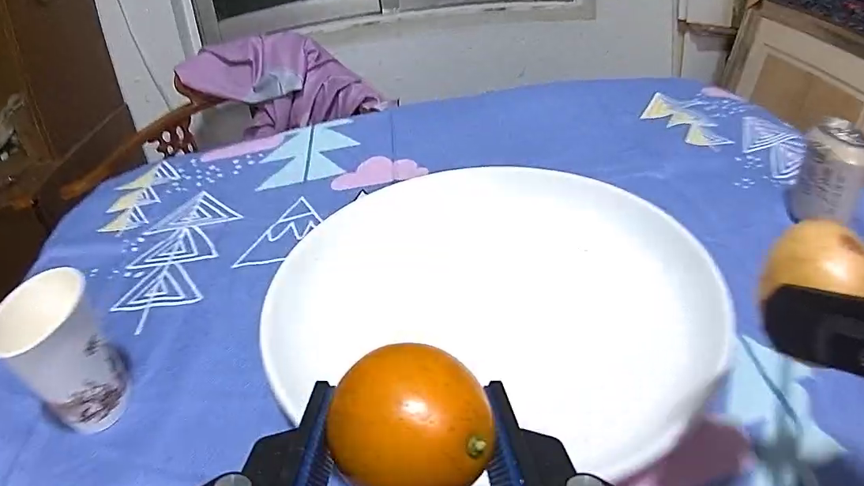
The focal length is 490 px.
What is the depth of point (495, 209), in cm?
34.6
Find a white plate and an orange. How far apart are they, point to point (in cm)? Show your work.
White plate: at (569, 292), depth ≈ 28.6 cm
Orange: at (411, 417), depth ≈ 9.3 cm
Offset across the image ≈ 10.1 cm
Depth offset = 28.6 − 9.3 = 19.3 cm
Total distance = √(offset across the image² + depth offset²) = √(10.1² + 19.3²) = 21.8 cm
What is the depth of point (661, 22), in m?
1.20
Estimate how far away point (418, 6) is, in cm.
125.7
